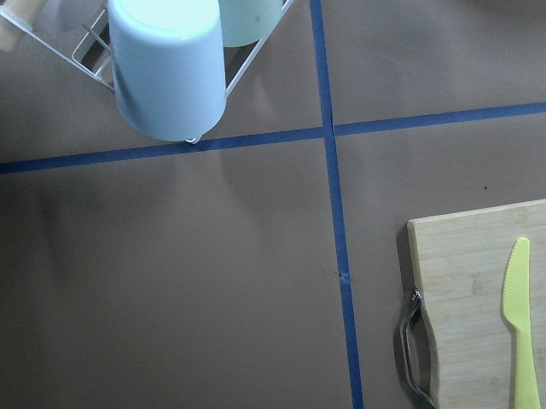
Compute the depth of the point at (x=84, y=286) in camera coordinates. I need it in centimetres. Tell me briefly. Relative to the camera, the point at (x=84, y=286) sits at a depth of 35.1 cm.
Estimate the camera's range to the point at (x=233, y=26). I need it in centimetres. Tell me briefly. The point at (x=233, y=26) sits 25.3 cm from the camera.
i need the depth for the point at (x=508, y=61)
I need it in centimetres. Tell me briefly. From the lens, the point at (x=508, y=61) is about 35.2 cm away.
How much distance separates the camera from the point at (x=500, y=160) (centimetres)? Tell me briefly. The distance between the lens and the point at (x=500, y=160) is 35.3 cm.
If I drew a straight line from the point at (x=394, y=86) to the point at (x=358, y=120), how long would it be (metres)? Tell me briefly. Measured in 3D, the distance from the point at (x=394, y=86) to the point at (x=358, y=120) is 0.044 m.
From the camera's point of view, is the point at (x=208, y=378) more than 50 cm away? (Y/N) N
